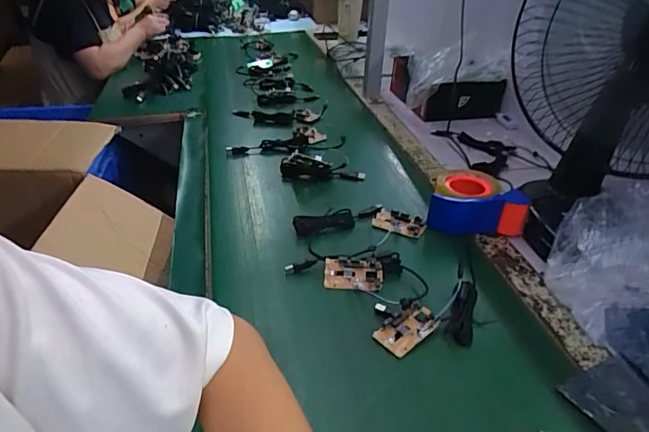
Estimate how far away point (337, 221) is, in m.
0.728
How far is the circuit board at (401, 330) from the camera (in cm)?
55.1
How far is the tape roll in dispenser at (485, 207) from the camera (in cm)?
74.4
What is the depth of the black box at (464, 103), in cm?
106.6
